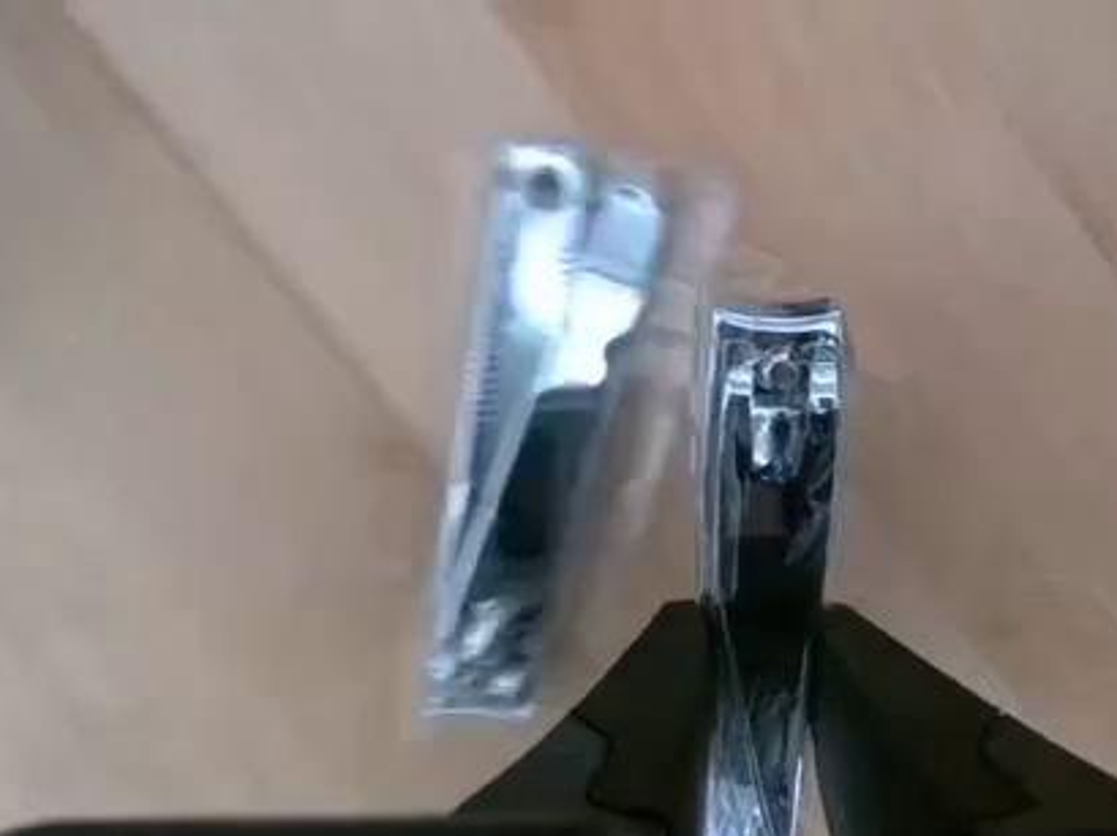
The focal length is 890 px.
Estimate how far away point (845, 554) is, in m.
0.127
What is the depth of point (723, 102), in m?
0.119
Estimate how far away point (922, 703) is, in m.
0.078
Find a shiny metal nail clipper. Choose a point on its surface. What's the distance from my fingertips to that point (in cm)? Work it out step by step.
Where the fingertips would meet: at (762, 654), depth: about 11.0 cm
Shiny metal nail clipper: at (578, 219), depth: about 11.9 cm
Ahead = object depth - fingertip depth = 11.9 - 11.0 = 0.9 cm
Right of the fingertips: about -2.4 cm
Down from the fingertips: about -5.7 cm
Total distance = sqrt(ahead^2 + right^2 + down^2) = sqrt(0.9^2 + (-2.4)^2 + (-5.7)^2) = 6.2 cm
